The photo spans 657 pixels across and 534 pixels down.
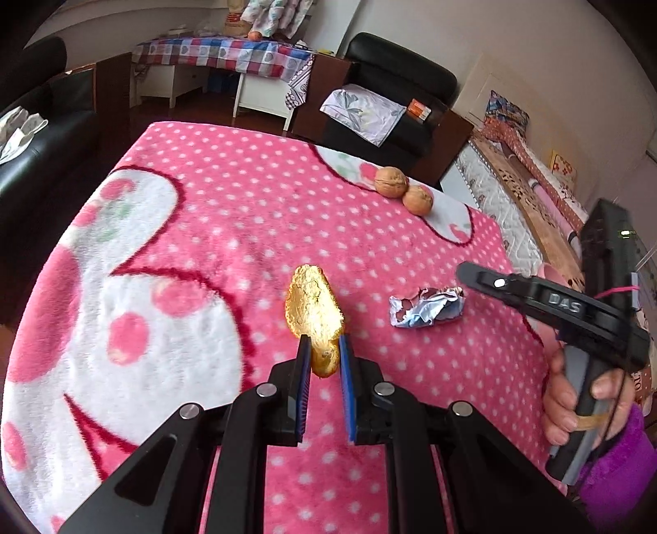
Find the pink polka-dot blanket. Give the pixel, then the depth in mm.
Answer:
(255,214), 210 mm

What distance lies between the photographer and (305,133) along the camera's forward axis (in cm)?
138.9

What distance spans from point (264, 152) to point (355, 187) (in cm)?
11.5

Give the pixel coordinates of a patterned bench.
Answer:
(534, 197)

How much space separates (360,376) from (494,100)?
7.465 ft

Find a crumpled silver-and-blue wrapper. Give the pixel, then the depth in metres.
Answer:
(427, 308), 0.184 metres

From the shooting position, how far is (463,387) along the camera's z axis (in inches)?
7.16

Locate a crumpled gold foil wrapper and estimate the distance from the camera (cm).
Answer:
(313, 308), 14.1 cm

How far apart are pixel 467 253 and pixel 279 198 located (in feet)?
0.810

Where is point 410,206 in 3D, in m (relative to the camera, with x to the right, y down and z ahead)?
(0.103, -0.087, 0.288)

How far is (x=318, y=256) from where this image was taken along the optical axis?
0.208 meters

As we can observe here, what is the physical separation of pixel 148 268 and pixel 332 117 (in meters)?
1.425

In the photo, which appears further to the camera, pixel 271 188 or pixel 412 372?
pixel 271 188

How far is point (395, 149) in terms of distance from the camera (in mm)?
1337

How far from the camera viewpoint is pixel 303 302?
0.146m

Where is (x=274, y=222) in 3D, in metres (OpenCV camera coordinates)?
(-0.045, -0.048, 0.212)

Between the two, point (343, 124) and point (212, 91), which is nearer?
point (343, 124)

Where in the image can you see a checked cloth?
(222, 54)

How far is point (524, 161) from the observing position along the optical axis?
3.362 feet

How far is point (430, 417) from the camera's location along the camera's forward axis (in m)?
0.069

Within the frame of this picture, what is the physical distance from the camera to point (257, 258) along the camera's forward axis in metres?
0.185

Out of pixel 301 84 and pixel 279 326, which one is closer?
pixel 279 326
